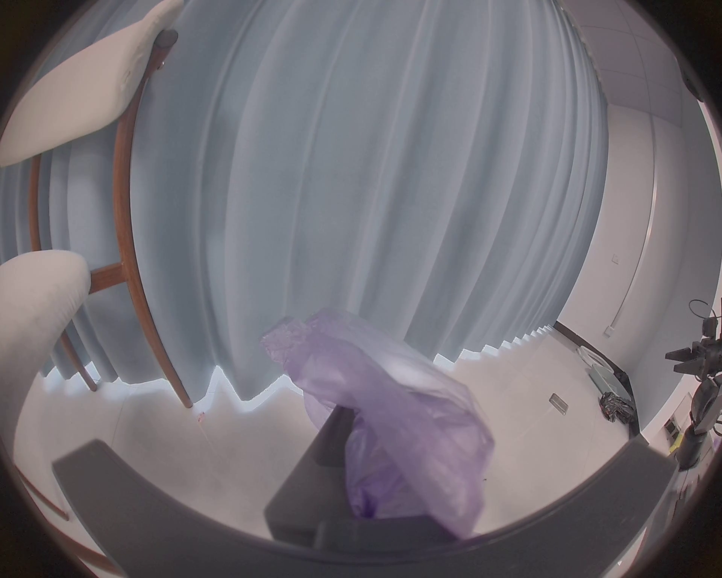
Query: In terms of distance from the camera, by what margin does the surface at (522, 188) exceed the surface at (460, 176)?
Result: It's 152 mm farther away.
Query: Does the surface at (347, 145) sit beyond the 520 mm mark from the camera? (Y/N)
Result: N.
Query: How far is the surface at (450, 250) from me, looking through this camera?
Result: It's about 504 mm away.
